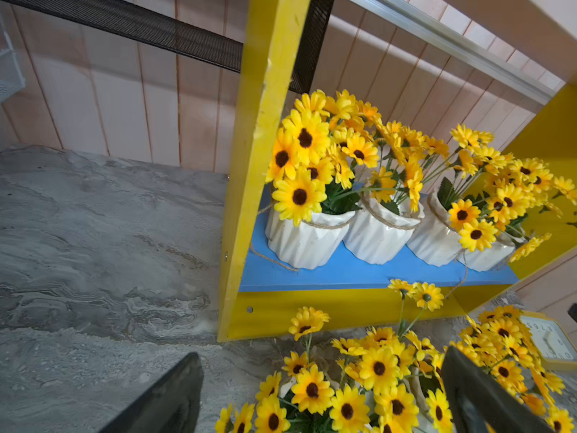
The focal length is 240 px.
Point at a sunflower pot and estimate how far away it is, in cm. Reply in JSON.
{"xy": [303, 245], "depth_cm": 25.2}
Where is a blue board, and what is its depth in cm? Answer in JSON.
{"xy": [346, 272], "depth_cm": 30.1}
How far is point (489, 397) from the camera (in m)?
0.071
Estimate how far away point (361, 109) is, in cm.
26.4
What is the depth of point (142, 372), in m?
0.283
